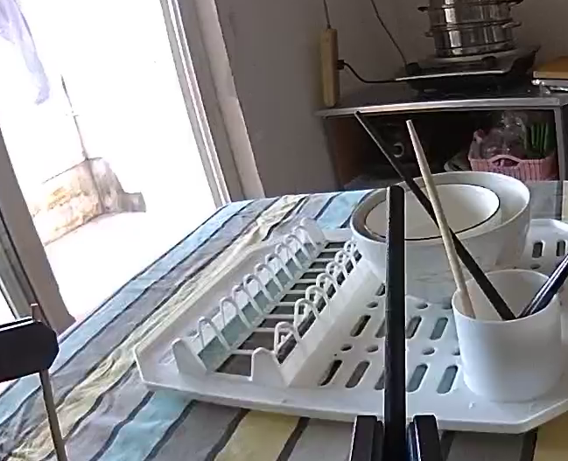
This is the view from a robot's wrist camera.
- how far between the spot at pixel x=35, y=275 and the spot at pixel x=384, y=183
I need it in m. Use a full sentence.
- The actual distance between the spot at pixel x=35, y=275 and the spot at pixel x=384, y=183 is close to 1.04 metres.
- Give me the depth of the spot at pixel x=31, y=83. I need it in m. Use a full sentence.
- From the lens, the spot at pixel x=31, y=83 is about 2.59 metres away.
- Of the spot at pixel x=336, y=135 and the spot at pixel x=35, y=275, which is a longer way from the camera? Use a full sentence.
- Between the spot at pixel x=336, y=135 and the spot at pixel x=35, y=275, the object deeper in the scene is the spot at pixel x=336, y=135.
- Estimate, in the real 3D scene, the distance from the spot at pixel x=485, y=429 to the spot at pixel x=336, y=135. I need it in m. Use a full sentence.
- In the real scene, the spot at pixel x=485, y=429 and the spot at pixel x=336, y=135 are separated by 1.41 metres, point to point.
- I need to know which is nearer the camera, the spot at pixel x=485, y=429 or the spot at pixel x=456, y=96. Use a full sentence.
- Out of the spot at pixel x=485, y=429 and the spot at pixel x=456, y=96, closest to the camera is the spot at pixel x=485, y=429.
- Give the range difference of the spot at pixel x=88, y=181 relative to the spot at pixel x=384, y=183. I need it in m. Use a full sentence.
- Seen from the camera, the spot at pixel x=88, y=181 lies further off than the spot at pixel x=384, y=183 by about 2.26 metres.
